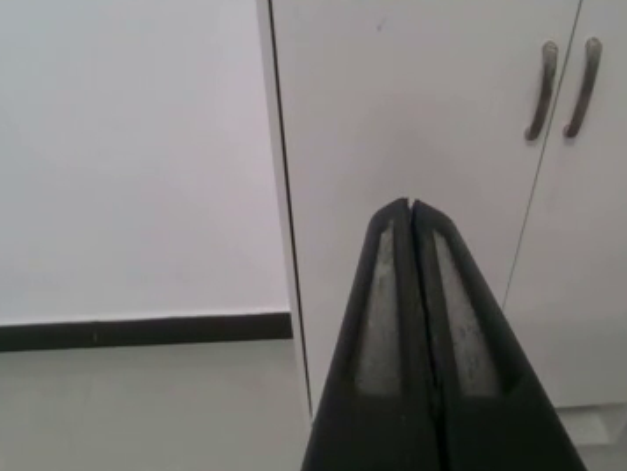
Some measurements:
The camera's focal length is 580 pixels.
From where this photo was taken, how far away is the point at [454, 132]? Approx. 0.489 meters.
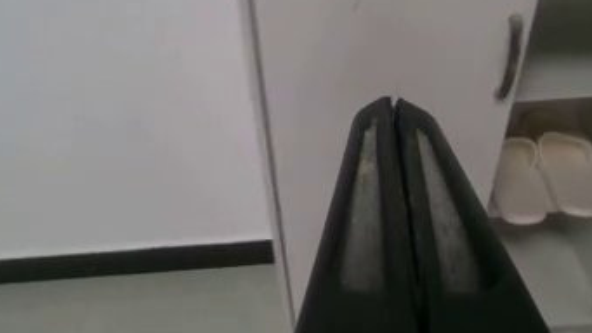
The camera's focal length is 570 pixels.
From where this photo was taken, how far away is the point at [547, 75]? Approx. 0.623 meters.
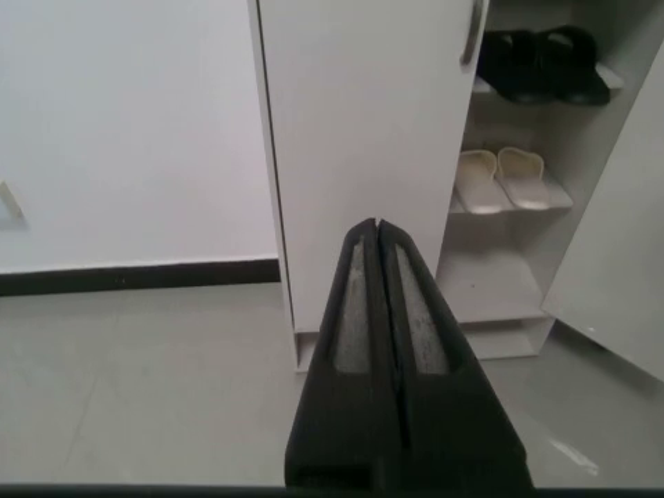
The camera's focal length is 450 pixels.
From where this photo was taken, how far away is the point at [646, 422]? Approx. 0.819 meters.
